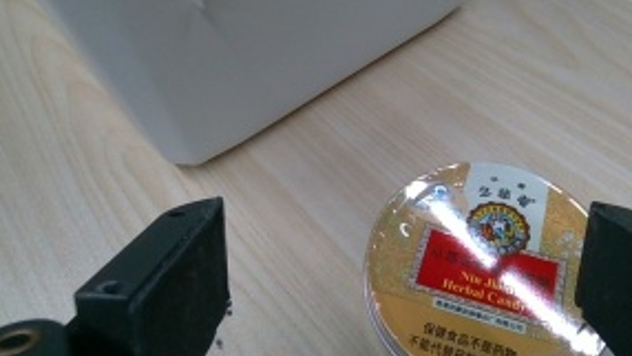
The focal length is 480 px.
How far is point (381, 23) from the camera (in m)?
0.194
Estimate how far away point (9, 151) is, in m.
0.195
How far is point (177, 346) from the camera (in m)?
0.075
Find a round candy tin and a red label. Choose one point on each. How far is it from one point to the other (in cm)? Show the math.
Round candy tin: at (478, 231), depth ≈ 14.1 cm
Red label: at (509, 284), depth ≈ 13.2 cm
Difference across the image ≈ 1.5 cm
Depth difference = 14.1 − 13.2 = 0.9 cm
Distance = √(difference across the image² + depth difference²) = √(1.5² + 0.9²) = 1.7 cm
